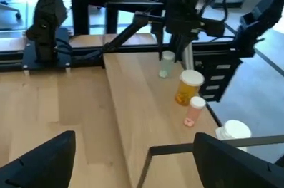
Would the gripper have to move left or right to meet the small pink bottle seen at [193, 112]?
right

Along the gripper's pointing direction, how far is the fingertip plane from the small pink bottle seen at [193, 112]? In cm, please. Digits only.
30.1

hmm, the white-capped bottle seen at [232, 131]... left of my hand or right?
right

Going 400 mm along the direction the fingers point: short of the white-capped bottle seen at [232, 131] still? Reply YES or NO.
NO.

